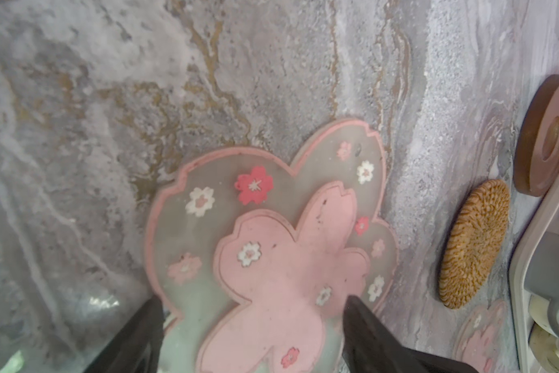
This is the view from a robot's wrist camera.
Operator: Suppose you drive the end effector forward by 200mm. Would you still come up short of the brown disc seen at (549, 119)?
a: Yes b: No
Robot: b: No
Operator: Suppose you drive the end effector forward by 59mm. Would you still come up short of the brown coaster seen at (479, 229)?
a: Yes b: No
Robot: a: Yes
Operator: The brown disc seen at (549, 119) sideways from the fingers: how far?
a: right 265mm b: left 265mm
Robot: a: right 265mm
